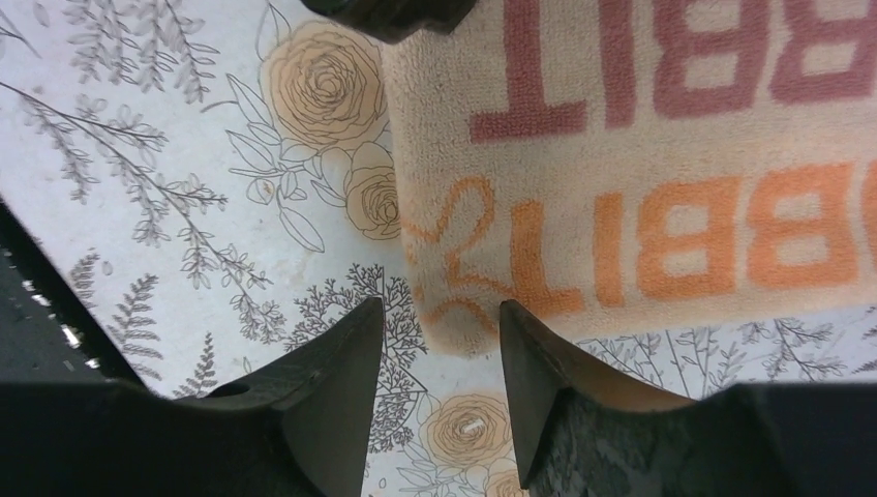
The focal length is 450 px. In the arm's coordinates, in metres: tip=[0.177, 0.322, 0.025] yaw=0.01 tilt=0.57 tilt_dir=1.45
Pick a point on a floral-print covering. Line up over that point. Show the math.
Floral-print covering: at (199, 176)
Where the gripper would land: (438, 296)
Gap right in the image ≈ -0.079 m
Gap up in the image ≈ 0.041 m
Image right, in the arm's axes = (cos(yaw), sin(yaw)) = (cos(0.01), sin(0.01)) = (1.000, 0.010)
Image up, in the arm's axes = (-sin(yaw), cos(yaw)) = (-0.010, 1.000)
Move = gap right × image right + gap up × image up = -0.079 × (1.000, 0.010) + 0.041 × (-0.010, 1.000) = (-0.079, 0.040) m
Goal = tip + move = (0.177, 0.322) + (-0.079, 0.040) = (0.098, 0.362) m
Length of the move = √((-0.079)² + 0.040²) = 0.089 m
Lined up before the move (within 0.02 m)? 0.089 ≥ 0.02, so no
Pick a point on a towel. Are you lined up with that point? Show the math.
Towel: at (634, 137)
Where the gripper would land: (438, 296)
Gap right in the image ≈ 0.062 m
Gap up in the image ≈ 0.054 m
Image right, in the arm's axes = (cos(yaw), sin(yaw)) = (cos(0.01), sin(0.01)) = (1.000, 0.010)
Image up, in the arm's axes = (-sin(yaw), cos(yaw)) = (-0.010, 1.000)
Move = gap right × image right + gap up × image up = 0.062 × (1.000, 0.010) + 0.054 × (-0.010, 1.000) = (0.061, 0.055) m
Goal = tip + move = (0.177, 0.322) + (0.061, 0.055) = (0.238, 0.377) m
Length of the move = √(0.061² + 0.055²) = 0.082 m
Lined up (within 0.02 m)? 0.082 ≥ 0.02, so no
